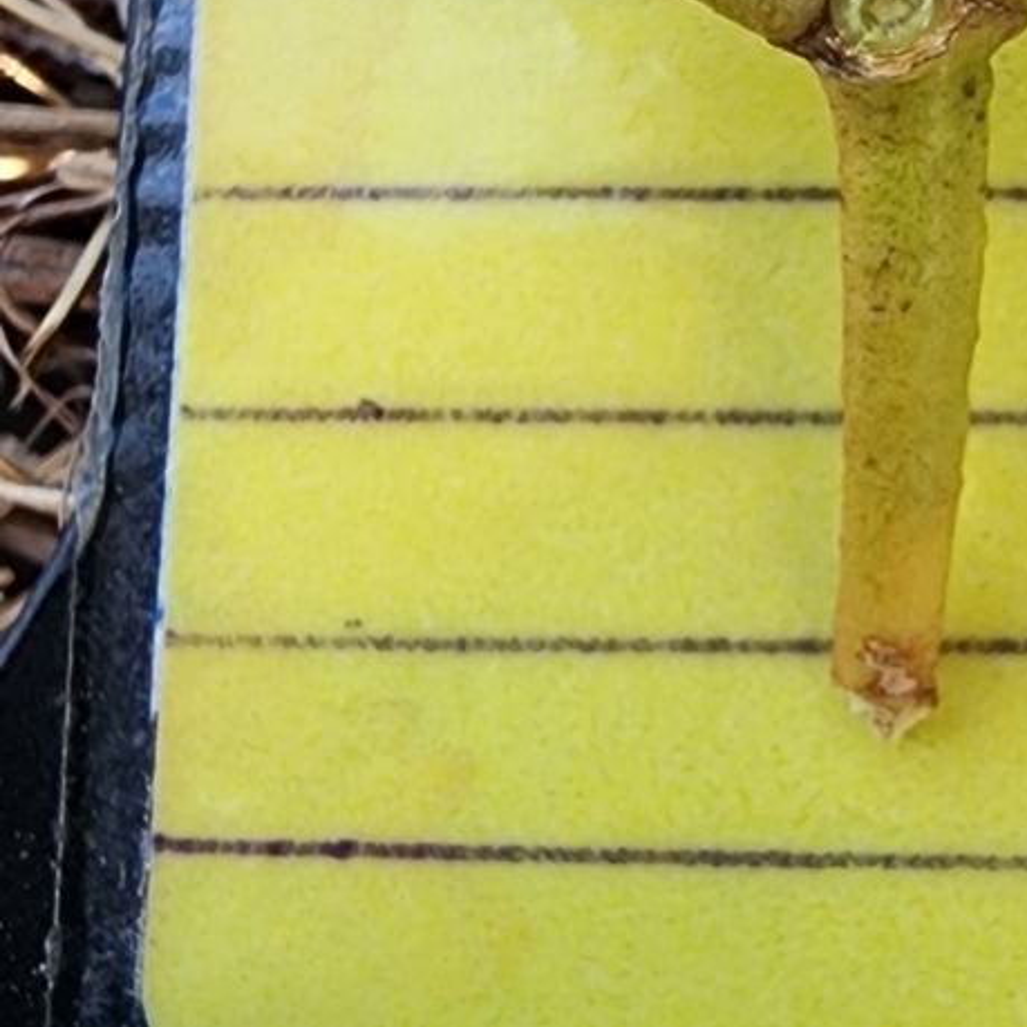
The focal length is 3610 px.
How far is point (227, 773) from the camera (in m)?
0.10
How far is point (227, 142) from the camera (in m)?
0.11
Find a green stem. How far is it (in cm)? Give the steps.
Location: (909, 361)
Opposite edges: (882, 730), (922, 66)
Size in the image = sqrt((922 - 882)**2 + (730 - 66)**2) = 665 px
Physical size ~ 1.8 cm
Distance from the camera = focal length * physical size / size in the image = 3610 * 1.8 / 665 = 9.8 cm
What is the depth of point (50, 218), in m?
0.12
